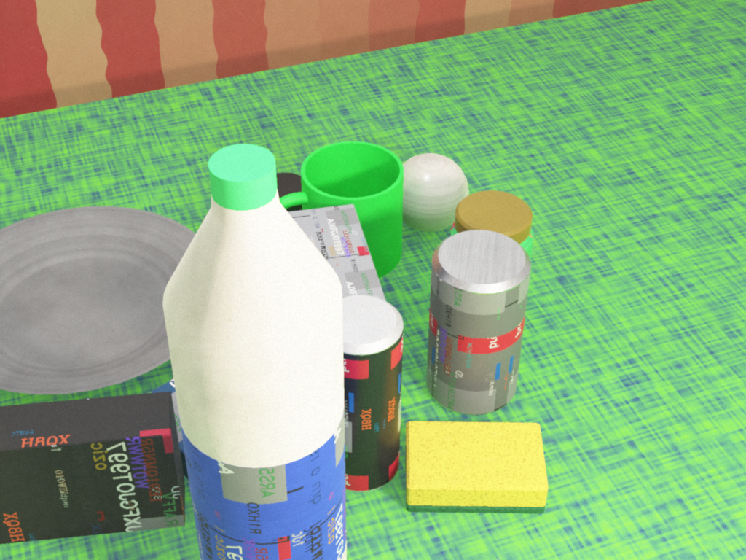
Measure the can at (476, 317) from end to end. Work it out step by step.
True size: about 13.2 cm
Edges: (469, 414), (483, 230)
Size in pixels = sqrt((483 - 469)^2 + (414 - 230)^2) = 185 px
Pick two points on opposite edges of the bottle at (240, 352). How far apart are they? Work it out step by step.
True size: about 8.5 cm
Edges: (171, 354), (342, 351)
Size in pixels = sqrt((342 - 171)^2 + (354 - 351)^2) = 171 px
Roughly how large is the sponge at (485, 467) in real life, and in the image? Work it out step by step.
True size: about 9.1 cm
Edges: (405, 466), (544, 468)
Size in pixels = sqrt((544 - 405)^2 + (468 - 466)^2) = 139 px
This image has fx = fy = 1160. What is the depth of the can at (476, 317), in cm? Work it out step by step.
Distance = focal length * true size / size in pixels = 1160 * 13.2 / 185 = 82.8 cm
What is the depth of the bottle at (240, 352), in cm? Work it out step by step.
Distance = focal length * true size / size in pixels = 1160 * 8.5 / 171 = 57.7 cm
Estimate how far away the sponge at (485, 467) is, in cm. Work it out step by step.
Distance = focal length * true size / size in pixels = 1160 * 9.1 / 139 = 75.9 cm
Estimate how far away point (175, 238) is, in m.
0.95
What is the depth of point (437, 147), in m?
1.09
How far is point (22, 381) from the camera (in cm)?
82.7
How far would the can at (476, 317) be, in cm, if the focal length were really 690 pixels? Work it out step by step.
Distance = focal length * true size / size in pixels = 690 * 13.2 / 185 = 49.2 cm
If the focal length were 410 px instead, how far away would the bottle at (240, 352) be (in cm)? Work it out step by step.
Distance = focal length * true size / size in pixels = 410 * 8.5 / 171 = 20.4 cm
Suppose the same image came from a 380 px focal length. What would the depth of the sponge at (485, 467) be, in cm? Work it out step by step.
Distance = focal length * true size / size in pixels = 380 * 9.1 / 139 = 24.9 cm
